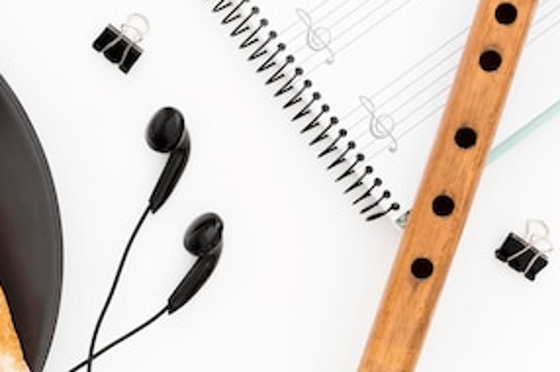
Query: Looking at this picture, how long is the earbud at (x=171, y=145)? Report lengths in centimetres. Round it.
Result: 4
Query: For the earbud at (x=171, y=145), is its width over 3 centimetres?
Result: Nope
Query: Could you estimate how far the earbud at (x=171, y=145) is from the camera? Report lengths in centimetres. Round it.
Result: 64
